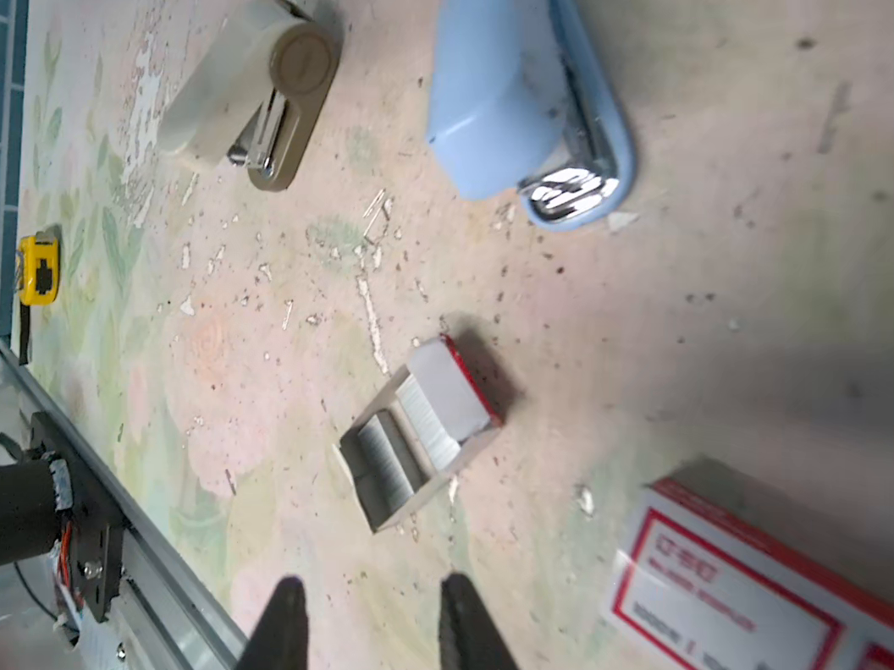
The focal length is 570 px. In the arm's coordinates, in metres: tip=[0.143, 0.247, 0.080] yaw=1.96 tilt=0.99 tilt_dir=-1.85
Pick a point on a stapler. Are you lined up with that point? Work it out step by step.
Stapler: at (529, 130)
Going straight down, the gripper lands at: (577, 513)
Gap right in the image ≈ 0.015 m, ignoring height (the point only appears left of the landing spot because of the viewpoint)
Gap up in the image ≈ 0.077 m
Image right, in the arm's axes = (cos(yaw), sin(yaw)) = (cos(1.96), sin(1.96)) = (-0.379, 0.925)
Image up, in the arm's axes = (-sin(yaw), cos(yaw)) = (-0.925, -0.379)
Move = gap right × image right + gap up × image up = 0.015 × (-0.379, 0.925) + 0.077 × (-0.925, -0.379) = (-0.077, -0.015) m
Target = tip + move = (0.143, 0.247) + (-0.077, -0.015) = (0.066, 0.232) m
Distance to move = √((-0.077)² + (-0.015)²) = 0.078 m
Lined up (within 0.02 m)? 0.078 ≥ 0.02, so no
